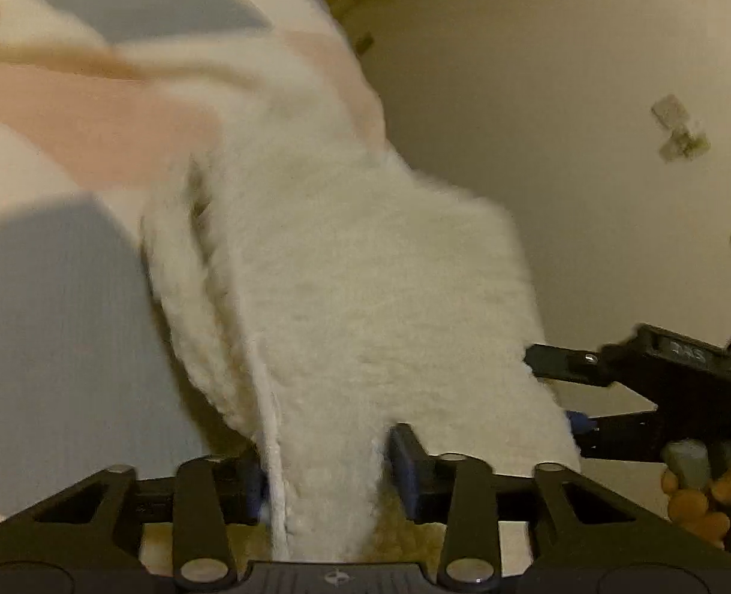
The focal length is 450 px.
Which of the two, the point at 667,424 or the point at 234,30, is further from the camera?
the point at 234,30

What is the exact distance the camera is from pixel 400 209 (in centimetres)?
21.7

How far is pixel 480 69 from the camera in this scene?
1299mm

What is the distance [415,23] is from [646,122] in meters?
0.959

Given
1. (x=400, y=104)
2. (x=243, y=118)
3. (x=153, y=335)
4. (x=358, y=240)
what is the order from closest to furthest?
(x=153, y=335) < (x=358, y=240) < (x=243, y=118) < (x=400, y=104)

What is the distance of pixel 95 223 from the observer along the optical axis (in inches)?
6.17

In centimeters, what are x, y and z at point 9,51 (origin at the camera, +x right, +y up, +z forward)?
(-18.9, 14.1, 15.8)

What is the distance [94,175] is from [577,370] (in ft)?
0.833

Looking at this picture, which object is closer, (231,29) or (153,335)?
(153,335)

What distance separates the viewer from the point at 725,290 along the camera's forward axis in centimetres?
80.9

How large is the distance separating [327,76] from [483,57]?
1199 millimetres

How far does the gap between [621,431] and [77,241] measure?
0.305 metres

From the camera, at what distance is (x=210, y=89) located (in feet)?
0.852

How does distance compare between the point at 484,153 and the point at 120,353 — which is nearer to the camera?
the point at 120,353

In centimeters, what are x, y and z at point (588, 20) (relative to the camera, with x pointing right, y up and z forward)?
(68.1, 85.6, 104.8)

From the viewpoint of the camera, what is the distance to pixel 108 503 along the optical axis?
70 mm

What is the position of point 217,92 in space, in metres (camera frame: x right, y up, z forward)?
(-0.095, 0.137, 0.263)

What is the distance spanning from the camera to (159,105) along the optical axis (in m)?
0.224

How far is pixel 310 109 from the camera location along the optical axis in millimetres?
324

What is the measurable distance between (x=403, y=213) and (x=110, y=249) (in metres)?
0.135

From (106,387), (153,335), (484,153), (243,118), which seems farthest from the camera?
(484,153)

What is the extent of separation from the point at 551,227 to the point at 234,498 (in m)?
1.189

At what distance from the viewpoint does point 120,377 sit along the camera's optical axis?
0.451ft
